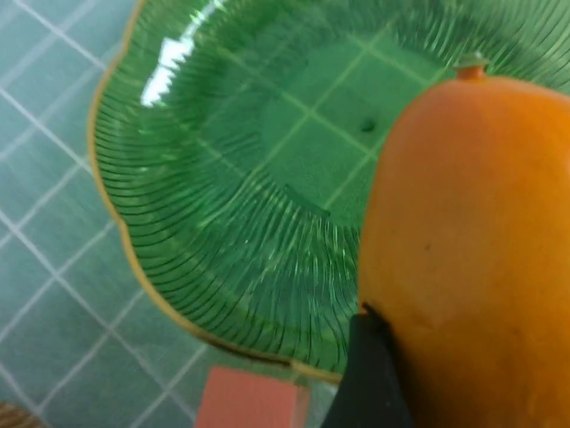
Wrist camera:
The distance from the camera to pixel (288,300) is 24.2 centimetres.
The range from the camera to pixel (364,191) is 26.2 centimetres.
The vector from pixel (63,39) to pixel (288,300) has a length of 21.8 centimetres.
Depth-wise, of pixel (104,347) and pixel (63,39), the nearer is pixel (104,347).
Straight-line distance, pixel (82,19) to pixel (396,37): 19.1 centimetres.
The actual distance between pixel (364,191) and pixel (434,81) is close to 7.2 centimetres.
